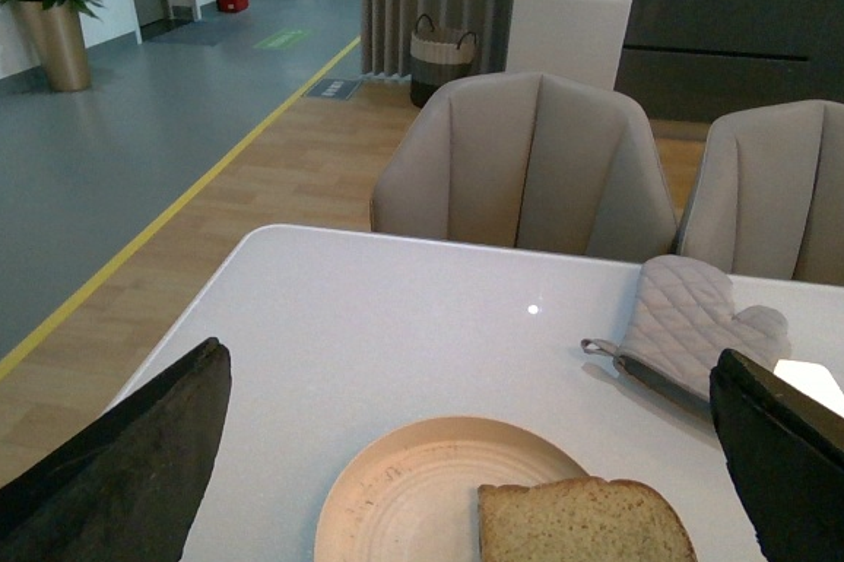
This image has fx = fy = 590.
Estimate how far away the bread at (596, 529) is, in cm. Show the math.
Real size: about 14.0 cm
Endpoints: (479, 529), (685, 529)
Apparent size = 685 - 479 = 206 px
Depth = focal length * real size / apparent size = 590 * 14.0 / 206 = 40.1 cm
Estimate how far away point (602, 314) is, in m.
0.679
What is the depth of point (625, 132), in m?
0.811
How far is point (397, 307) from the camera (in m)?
0.693
